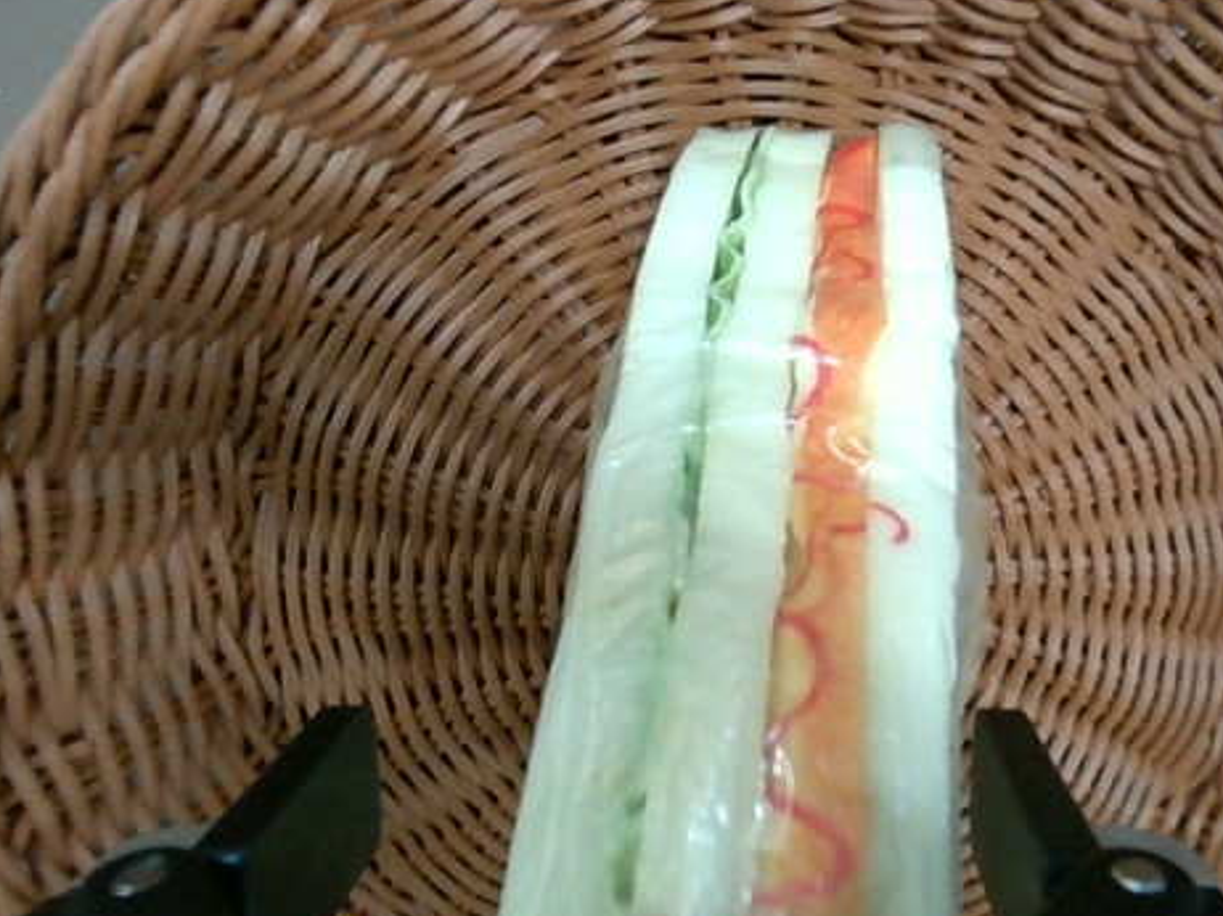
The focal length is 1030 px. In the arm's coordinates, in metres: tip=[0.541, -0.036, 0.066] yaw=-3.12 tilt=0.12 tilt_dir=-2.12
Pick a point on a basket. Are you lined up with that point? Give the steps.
Basket: pixel (284, 303)
Spot straight below the gripper: (682, 726)
Error right in the picture: about -0.079 m
Error up in the picture: about 0.069 m
Picture right, in the arm's axes = (cos(yaw), sin(yaw)) = (cos(-3.12), sin(-3.12)) = (-1.000, -0.022)
Picture up, in the arm's axes = (-sin(yaw), cos(yaw)) = (0.022, -1.000)
Move = error right * picture right + error up * picture up = -0.079 * (-1.000, -0.022) + 0.069 * (0.022, -1.000) = (0.081, -0.067) m
New position = tip + move = (0.541, -0.036) + (0.081, -0.067) = (0.622, -0.103) m
Length of the move = sqrt(0.081^2 + (-0.067)^2) = 0.105 m
Lined up (within 0.02 m)? 0.105 >= 0.02, so no
